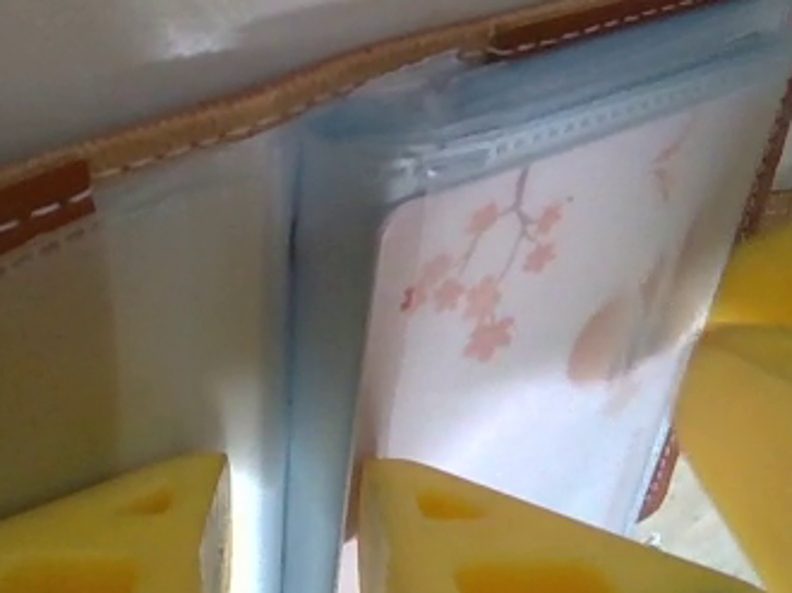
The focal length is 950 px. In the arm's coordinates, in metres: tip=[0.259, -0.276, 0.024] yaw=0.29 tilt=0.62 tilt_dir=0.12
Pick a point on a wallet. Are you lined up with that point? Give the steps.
Wallet: at (435, 246)
Where the gripper would land, going straight down: (297, 501)
Gap right in the image ≈ 0.012 m
Gap up in the image ≈ 0.029 m
Image right, in the arm's axes = (cos(yaw), sin(yaw)) = (cos(0.29), sin(0.29)) = (0.958, 0.286)
Image up, in the arm's axes = (-sin(yaw), cos(yaw)) = (-0.286, 0.958)
Move = gap right × image right + gap up × image up = 0.012 × (0.958, 0.286) + 0.029 × (-0.286, 0.958) = (0.003, 0.031) m
Target = tip + move = (0.259, -0.276) + (0.003, 0.031) = (0.262, -0.245) m
Distance to move = √(0.003² + 0.031²) = 0.031 m
Lined up (within 0.02 m)? 0.031 ≥ 0.02, so no
